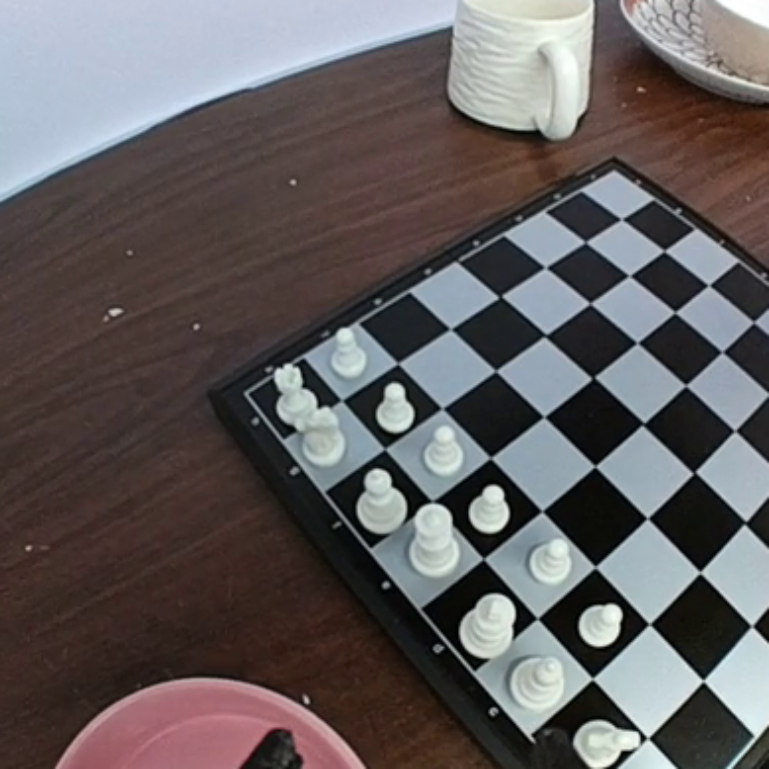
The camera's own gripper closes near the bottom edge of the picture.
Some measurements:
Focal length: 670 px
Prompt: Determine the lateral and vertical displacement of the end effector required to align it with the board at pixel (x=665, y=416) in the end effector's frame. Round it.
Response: right 11 centimeters, down 3 centimeters

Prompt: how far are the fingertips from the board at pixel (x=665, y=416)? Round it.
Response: roughly 23 centimeters

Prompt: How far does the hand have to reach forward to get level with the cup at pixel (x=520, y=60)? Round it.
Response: roughly 37 centimeters

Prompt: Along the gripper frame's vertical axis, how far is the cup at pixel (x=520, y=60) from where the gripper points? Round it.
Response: up 14 centimeters

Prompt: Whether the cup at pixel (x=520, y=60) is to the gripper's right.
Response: yes

